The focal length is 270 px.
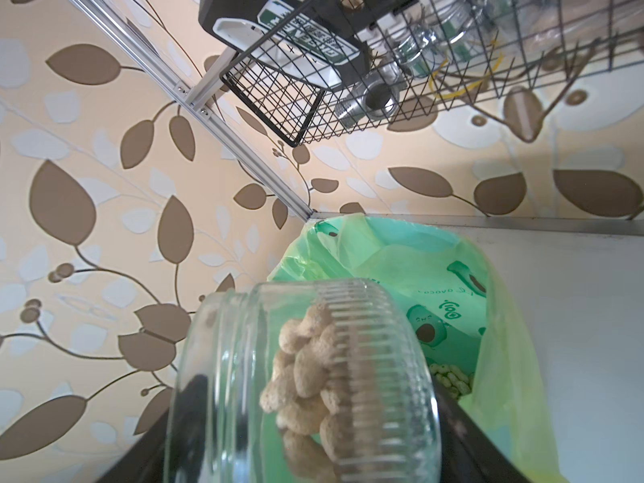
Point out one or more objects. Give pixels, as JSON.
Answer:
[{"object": "short ribbed glass jar", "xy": [376, 334]}]

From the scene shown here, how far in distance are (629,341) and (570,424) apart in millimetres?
102

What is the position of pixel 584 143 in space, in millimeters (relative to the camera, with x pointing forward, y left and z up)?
(314, -292, 103)

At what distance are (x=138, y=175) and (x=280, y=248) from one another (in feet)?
1.34

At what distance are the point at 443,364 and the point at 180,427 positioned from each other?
38.4cm

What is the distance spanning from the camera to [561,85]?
0.28 meters

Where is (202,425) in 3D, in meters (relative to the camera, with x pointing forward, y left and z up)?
(0.076, 0.034, -0.048)

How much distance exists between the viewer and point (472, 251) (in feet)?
0.59

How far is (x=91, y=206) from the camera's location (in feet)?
1.76

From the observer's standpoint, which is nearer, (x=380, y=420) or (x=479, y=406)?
(x=380, y=420)

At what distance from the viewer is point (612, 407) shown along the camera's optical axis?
28.6 centimetres

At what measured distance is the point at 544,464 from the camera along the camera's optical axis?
0.14m

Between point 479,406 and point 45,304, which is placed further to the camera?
point 45,304

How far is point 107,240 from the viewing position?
56.0cm

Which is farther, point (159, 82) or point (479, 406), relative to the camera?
point (159, 82)

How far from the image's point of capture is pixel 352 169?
55.7 centimetres

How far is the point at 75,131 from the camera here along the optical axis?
1.675 ft

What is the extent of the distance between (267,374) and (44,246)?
2.197 ft
